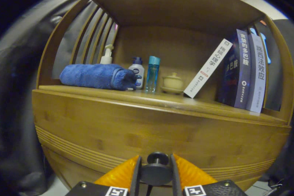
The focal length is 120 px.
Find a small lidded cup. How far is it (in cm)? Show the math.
Pixel: (172, 82)
Edges: (162, 82), (183, 84)
Size in pixels = sqrt((183 - 162)**2 + (84 - 82)**2) = 21 px
Physical size ~ 6.9 cm
Distance = focal length * physical size / size in pixels = 120 * 6.9 / 21 = 39.4 cm
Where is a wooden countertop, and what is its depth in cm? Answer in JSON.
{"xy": [208, 107], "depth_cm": 14.2}
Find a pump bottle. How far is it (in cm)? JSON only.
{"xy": [107, 56], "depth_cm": 36.9}
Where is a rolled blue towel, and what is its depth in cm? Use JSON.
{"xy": [96, 76], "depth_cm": 19.8}
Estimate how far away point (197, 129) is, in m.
0.141
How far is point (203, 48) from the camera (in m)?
0.427
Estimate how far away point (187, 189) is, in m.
0.065
